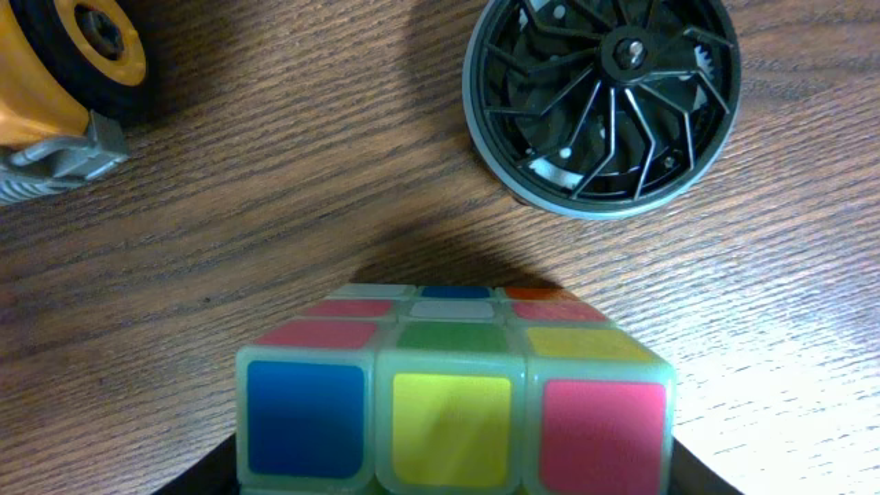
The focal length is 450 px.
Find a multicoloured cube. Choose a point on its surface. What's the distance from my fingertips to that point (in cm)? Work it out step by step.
Where the fingertips would meet: pixel (435, 409), depth ~ 9.5 cm
Multicoloured cube: pixel (429, 389), depth ~ 5.6 cm
Ahead = object depth - fingertip depth = 5.6 - 9.5 = -3.9 cm
Right of the fingertips ~ -0.1 cm
Down from the fingertips ~ -1.7 cm
Distance = sqrt(ahead**2 + right**2 + down**2) = sqrt((-3.9)**2 + (-0.1)**2 + (-1.7)**2) = 4.3 cm
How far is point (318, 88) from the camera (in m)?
0.11
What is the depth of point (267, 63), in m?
0.11
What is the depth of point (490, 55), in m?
0.08
